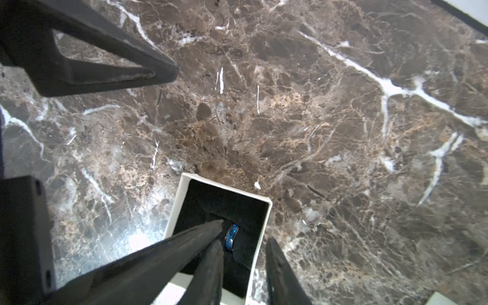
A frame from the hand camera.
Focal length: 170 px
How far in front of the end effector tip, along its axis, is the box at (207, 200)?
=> 59 mm
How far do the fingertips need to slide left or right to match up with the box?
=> left by 34 mm
